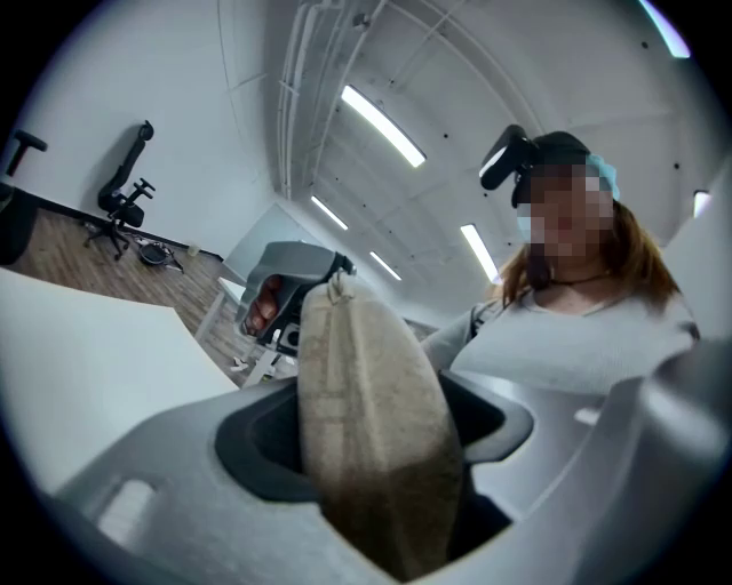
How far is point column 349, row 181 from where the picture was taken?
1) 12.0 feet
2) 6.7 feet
1) 12.0 feet
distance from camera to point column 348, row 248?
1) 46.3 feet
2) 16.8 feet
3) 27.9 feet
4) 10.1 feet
2) 16.8 feet
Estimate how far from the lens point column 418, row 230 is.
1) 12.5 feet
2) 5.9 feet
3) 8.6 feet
1) 12.5 feet
